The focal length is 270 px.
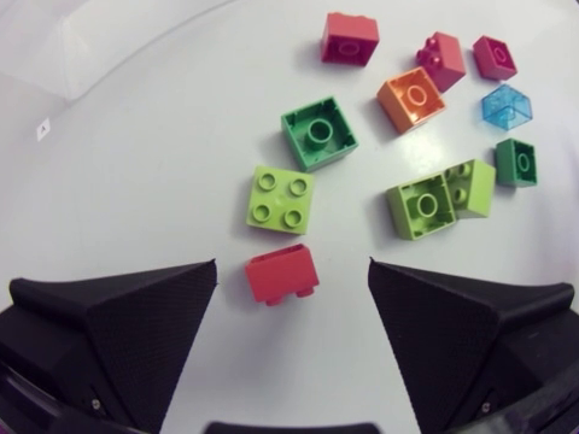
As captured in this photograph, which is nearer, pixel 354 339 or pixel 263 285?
pixel 263 285

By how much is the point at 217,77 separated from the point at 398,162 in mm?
130

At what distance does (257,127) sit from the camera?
15.9 centimetres

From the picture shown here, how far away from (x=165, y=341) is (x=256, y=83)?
0.153 metres

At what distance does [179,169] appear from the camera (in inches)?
6.19

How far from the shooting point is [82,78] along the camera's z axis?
155 mm

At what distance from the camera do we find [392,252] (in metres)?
0.160

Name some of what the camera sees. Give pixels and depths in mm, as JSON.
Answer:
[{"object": "red brick", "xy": [282, 271], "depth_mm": 127}, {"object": "green brick", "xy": [321, 133], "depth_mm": 149}, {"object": "lime brick", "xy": [282, 198], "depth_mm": 140}]

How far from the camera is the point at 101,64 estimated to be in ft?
0.512

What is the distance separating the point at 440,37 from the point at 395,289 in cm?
16.4

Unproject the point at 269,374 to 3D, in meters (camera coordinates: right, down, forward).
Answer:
(-0.013, 0.102, 0.156)

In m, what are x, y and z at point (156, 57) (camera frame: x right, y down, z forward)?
(-0.099, -0.115, 0.158)

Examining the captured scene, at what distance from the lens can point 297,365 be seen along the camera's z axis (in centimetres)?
15.7

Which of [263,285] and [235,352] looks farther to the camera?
[235,352]

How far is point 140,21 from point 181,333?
231 millimetres

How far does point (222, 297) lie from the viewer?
0.157 metres

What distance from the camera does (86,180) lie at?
155 mm
